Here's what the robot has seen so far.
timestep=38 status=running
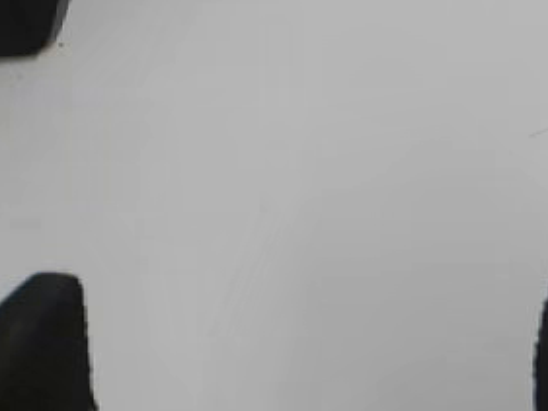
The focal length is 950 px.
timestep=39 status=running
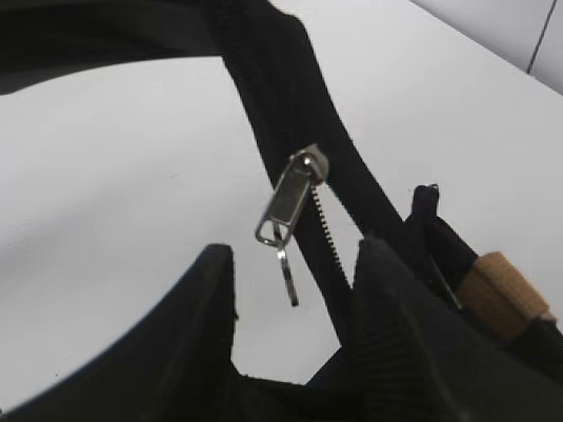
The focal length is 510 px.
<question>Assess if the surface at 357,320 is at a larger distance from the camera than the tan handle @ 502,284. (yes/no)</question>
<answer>No</answer>
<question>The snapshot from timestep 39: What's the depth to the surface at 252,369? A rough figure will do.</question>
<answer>About 14 inches</answer>
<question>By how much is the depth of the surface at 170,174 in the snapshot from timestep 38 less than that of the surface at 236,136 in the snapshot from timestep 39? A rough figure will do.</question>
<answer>3 inches</answer>
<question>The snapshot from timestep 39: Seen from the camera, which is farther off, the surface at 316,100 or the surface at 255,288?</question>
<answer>The surface at 255,288</answer>
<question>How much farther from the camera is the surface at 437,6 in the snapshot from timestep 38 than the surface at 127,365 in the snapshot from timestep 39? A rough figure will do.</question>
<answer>14 inches</answer>
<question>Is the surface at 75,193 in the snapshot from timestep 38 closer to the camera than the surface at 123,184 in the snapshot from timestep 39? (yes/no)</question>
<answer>Yes</answer>
